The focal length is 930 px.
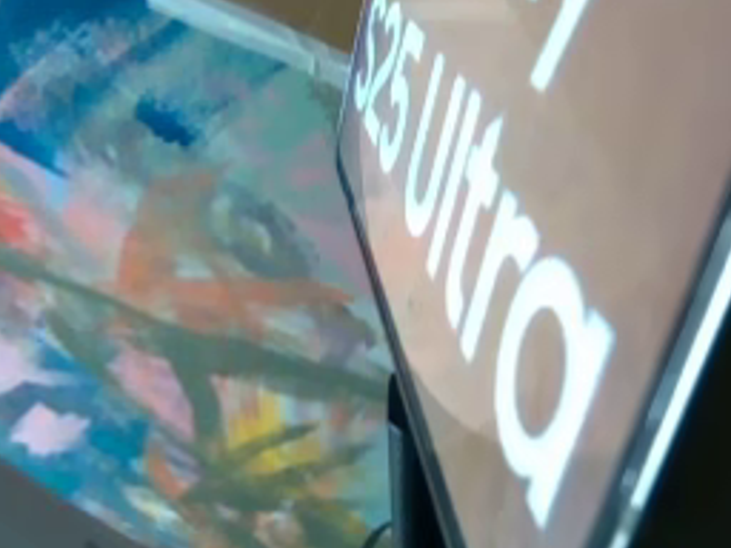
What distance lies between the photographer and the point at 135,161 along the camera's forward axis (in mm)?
951

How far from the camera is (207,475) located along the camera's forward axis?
4.542 feet

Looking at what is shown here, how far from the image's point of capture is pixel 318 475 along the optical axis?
52.85 inches

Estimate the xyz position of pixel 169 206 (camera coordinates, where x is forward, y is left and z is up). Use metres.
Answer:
(0.992, 0.205, 0.071)

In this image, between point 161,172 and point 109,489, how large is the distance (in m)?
0.69

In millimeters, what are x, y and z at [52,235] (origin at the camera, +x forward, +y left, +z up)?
(1048, 347, 43)

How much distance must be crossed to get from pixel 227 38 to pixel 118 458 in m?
0.77

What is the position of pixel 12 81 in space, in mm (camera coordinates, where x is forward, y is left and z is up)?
(900, 335, 184)

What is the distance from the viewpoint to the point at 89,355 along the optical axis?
3.963 feet

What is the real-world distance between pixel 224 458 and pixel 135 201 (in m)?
0.49

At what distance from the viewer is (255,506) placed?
142.9 cm

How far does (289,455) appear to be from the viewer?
1.31m

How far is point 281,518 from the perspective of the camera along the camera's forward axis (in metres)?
1.45

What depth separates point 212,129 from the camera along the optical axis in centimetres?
90.8

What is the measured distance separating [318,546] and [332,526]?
0.244 ft

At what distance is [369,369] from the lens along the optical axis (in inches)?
45.18
